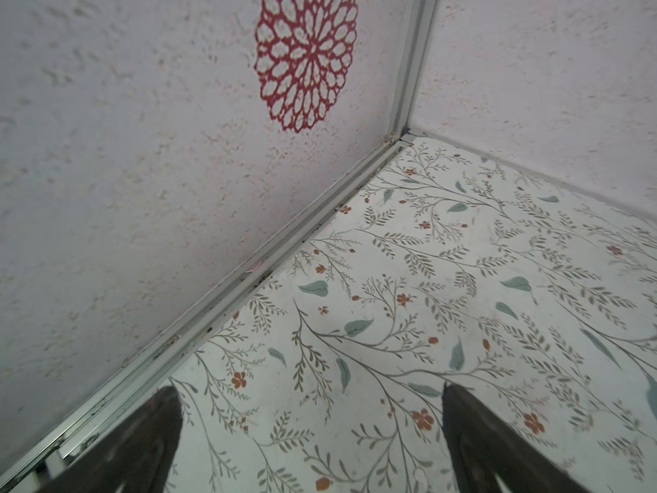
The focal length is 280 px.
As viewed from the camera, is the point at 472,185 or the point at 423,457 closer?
the point at 423,457

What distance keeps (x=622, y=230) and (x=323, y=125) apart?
1.344 feet

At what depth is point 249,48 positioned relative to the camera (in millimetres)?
249

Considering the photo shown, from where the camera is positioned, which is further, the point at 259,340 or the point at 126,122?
the point at 259,340

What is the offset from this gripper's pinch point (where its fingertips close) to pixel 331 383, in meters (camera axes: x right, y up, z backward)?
(0.008, -0.066, -0.159)

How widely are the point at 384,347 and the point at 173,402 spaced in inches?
8.60

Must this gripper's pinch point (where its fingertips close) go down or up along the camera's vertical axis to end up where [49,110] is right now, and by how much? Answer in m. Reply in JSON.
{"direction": "up", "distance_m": 0.129}

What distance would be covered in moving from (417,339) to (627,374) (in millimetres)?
185

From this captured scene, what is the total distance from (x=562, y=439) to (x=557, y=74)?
42.0 centimetres

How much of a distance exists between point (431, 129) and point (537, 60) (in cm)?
17.6

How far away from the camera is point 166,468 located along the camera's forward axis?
8.2cm

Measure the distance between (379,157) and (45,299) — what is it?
1.558 feet

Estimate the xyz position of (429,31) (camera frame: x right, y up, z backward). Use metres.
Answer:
(0.160, 0.321, -0.447)

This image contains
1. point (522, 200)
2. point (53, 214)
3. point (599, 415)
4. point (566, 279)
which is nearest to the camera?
point (53, 214)

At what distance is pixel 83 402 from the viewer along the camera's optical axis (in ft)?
0.896

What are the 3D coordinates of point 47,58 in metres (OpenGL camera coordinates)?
(-0.164, 0.103, -0.152)

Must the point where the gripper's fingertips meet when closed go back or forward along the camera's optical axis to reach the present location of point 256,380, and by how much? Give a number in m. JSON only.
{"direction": "forward", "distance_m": 0.157}

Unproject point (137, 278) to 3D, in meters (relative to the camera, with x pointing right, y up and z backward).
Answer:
(-0.190, -0.030, -0.267)

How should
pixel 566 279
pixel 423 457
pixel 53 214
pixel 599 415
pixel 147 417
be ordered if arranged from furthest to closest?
pixel 566 279 > pixel 599 415 > pixel 423 457 > pixel 53 214 > pixel 147 417

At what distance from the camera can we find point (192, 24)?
0.671ft

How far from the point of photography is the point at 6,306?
191mm

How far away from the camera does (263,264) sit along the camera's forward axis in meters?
0.347

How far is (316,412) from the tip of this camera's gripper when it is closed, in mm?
166

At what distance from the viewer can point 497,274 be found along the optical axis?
328 millimetres

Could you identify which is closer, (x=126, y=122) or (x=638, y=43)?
(x=126, y=122)

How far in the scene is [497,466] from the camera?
0.236 feet

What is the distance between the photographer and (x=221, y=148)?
0.906 ft
